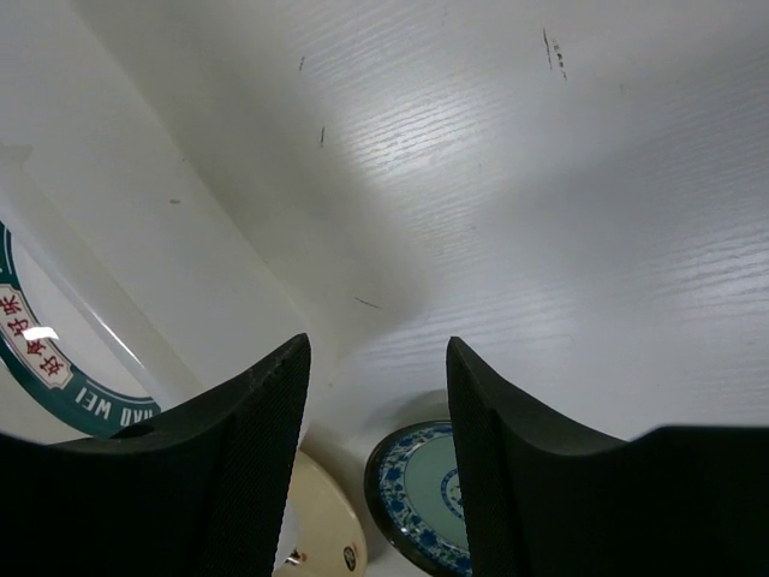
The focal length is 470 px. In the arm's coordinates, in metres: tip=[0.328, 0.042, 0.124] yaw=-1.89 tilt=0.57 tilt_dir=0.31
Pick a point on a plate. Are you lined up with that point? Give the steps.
Plate: pixel (412, 481)
Where the gripper would land: (460, 242)
Gap right in the image ≈ -0.024 m
Gap up in the image ≈ -0.173 m
Image right, in the arm's axes = (cos(yaw), sin(yaw)) = (cos(-1.89), sin(-1.89)) = (-0.314, -0.949)
Image up, in the arm's axes = (-sin(yaw), cos(yaw)) = (0.949, -0.314)
Move = gap right × image right + gap up × image up = -0.024 × (-0.314, -0.949) + (-0.173) × (0.949, -0.314) = (-0.157, 0.077) m
Target = tip + move = (0.328, 0.042) + (-0.157, 0.077) = (0.171, 0.119) m
Length of the move = √((-0.157)² + 0.077²) = 0.175 m
Lined up (within 0.02 m)? 0.175 ≥ 0.02, so no
